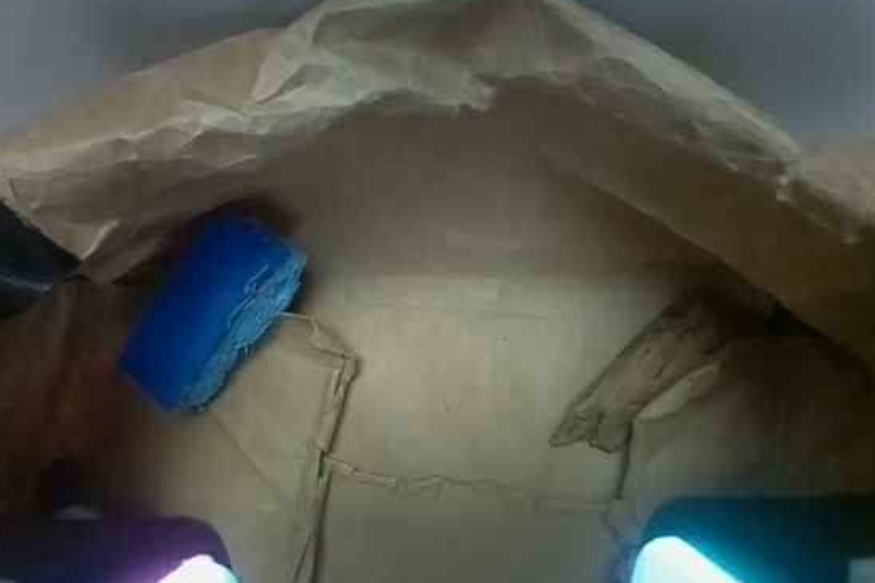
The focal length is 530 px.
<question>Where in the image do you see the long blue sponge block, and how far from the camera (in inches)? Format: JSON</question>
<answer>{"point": [213, 310], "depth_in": 6.8}</answer>
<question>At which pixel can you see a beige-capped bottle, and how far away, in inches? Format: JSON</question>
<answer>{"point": null, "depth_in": null}</answer>
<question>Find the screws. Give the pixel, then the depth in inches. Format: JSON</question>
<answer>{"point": null, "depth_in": null}</answer>
